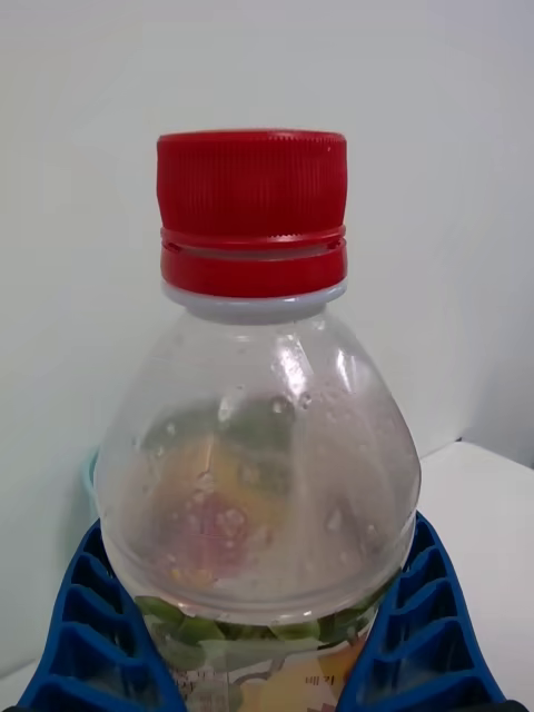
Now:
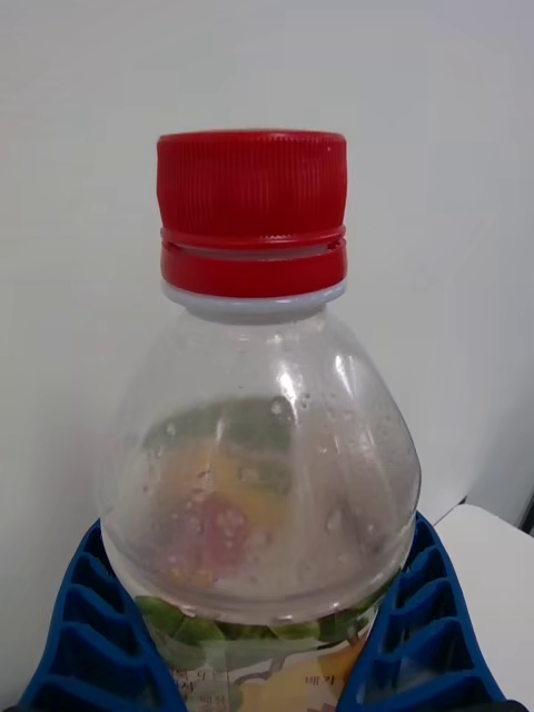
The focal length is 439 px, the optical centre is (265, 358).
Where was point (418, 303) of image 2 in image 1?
[408, 255]
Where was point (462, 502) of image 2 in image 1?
[458, 440]
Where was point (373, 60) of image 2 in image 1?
[373, 118]
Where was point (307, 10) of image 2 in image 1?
[343, 98]
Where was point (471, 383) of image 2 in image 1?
[453, 326]
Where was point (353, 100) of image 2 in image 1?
[364, 137]
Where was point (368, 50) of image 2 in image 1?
[371, 113]
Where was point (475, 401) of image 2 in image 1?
[458, 343]
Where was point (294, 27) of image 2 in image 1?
[337, 106]
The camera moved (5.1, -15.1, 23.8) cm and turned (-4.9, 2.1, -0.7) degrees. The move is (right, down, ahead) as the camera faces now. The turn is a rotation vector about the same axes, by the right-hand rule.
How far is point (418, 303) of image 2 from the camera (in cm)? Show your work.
Same point in image 1: (408, 255)
Lens distortion: small
With the camera's turn undone = (408, 255) rotated by (4.9, -2.1, 0.7) degrees = (395, 218)
Disparity in y = 218 − 303 = -85 px
Pixels from centre = 218 − 358 = -140 px
Depth = (focal length × move down − pixels from centre × move ahead) ÷ disparity = (439 × (-15.1) − (-140) × 23.8) ÷ (-85) = (-6628.9 − (-3332)) ÷ (-85) = -3296.9 ÷ (-85) = 38.8 cm
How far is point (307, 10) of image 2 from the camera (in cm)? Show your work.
Same point in image 1: (343, 98)
Lens distortion: small
With the camera's turn undone = (343, 98) rotated by (4.9, -2.1, 0.7) degrees = (334, 47)
Disparity in y = 47 − 10 = 37 px
Pixels from centre = 47 − 358 = -311 px
Depth = (focal length × move down − pixels from centre × move ahead) ÷ disparity = (439 × (-15.1) − (-311) × 23.8) ÷ 37 = (-6628.9 − (-7401.8)) ÷ 37 = 772.9 ÷ 37 = 20.9 cm
